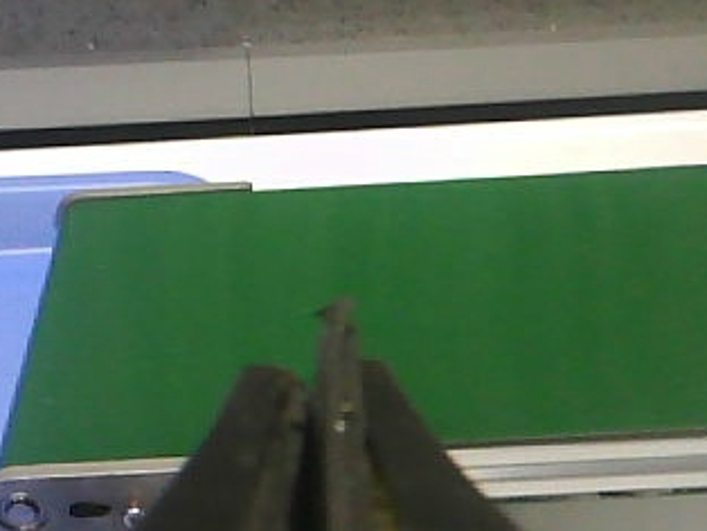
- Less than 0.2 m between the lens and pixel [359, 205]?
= no
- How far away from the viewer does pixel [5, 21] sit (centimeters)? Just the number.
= 57.5
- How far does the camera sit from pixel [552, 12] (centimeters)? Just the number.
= 59.5
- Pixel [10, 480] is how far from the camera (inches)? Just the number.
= 12.6
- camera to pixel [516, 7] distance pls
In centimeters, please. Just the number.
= 59.2
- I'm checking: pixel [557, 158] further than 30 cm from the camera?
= yes
